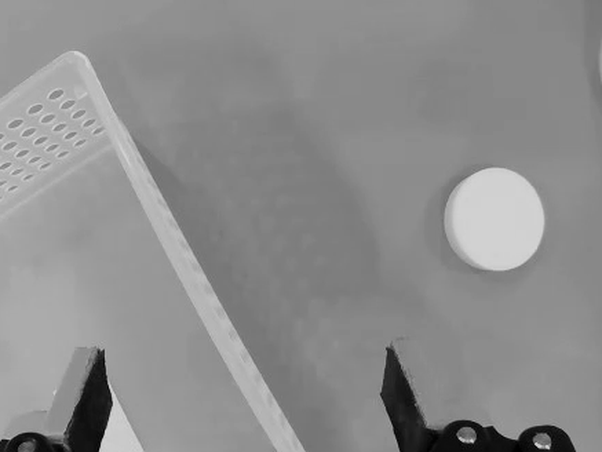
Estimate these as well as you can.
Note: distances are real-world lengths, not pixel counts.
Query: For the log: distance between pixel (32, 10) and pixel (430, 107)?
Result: 254 mm
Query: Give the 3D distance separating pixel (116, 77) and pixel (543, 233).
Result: 256 mm
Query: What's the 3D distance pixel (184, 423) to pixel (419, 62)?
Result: 234 mm
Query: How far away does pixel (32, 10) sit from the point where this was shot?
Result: 268 mm
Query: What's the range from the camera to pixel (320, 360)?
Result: 248 mm
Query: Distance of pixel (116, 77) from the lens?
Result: 263 mm
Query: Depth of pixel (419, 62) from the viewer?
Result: 265 mm
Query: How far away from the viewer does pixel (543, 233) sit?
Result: 255 mm
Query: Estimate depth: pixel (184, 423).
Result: 244 mm
